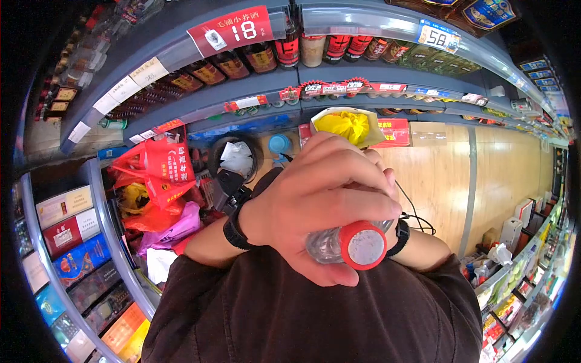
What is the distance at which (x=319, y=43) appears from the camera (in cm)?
35.4

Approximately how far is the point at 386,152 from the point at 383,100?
2.121 ft

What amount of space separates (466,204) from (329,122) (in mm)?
2010

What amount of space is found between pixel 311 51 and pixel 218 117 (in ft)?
2.105

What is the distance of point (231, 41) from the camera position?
0.184 metres

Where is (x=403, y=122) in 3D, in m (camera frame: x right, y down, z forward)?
(0.709, -0.420, 1.042)

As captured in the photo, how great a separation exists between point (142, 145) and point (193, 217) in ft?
1.416

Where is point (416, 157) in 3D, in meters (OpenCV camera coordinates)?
(1.069, -0.254, 1.403)

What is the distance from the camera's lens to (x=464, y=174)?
143.9cm

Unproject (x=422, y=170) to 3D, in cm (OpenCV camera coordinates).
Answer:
(116.1, -14.3, 143.9)

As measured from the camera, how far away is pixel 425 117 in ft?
3.934

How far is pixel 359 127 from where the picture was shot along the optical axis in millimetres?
789

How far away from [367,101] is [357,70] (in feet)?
1.399

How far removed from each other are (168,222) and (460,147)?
7.967 feet

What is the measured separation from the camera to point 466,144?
1343 mm

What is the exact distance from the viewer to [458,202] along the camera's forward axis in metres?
1.477

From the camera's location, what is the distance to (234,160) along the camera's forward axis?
4.150 ft

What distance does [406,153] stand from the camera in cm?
141.3
